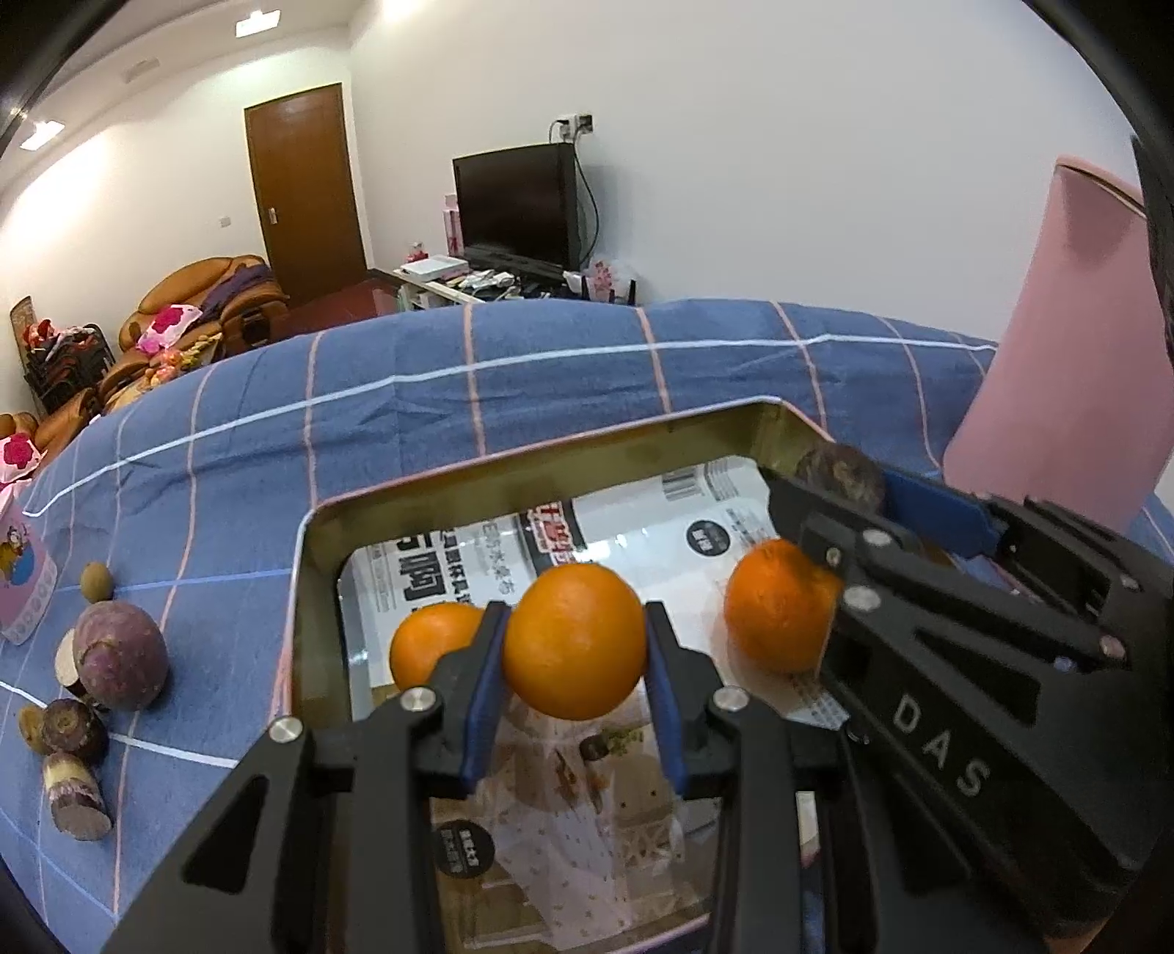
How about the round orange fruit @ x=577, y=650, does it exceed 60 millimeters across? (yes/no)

no

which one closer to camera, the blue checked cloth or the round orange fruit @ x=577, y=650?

the round orange fruit

